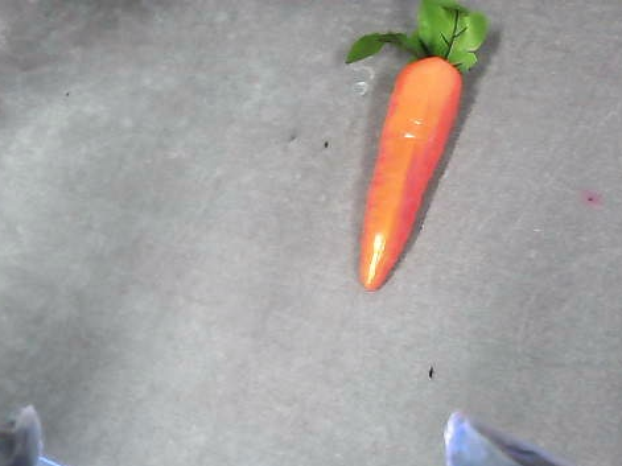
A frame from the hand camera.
In the photo, does the carrot at x=408, y=147 appear to the left of the hand? (Y/N)
N
Distance of the carrot at x=408, y=147 from the lens? I need it in mm. Number only.
343
How far is the carrot at x=408, y=147 from the tool's pointing line, up or down, in the wrist camera image? I need it in mm. Number only. Count down as positive.
-38
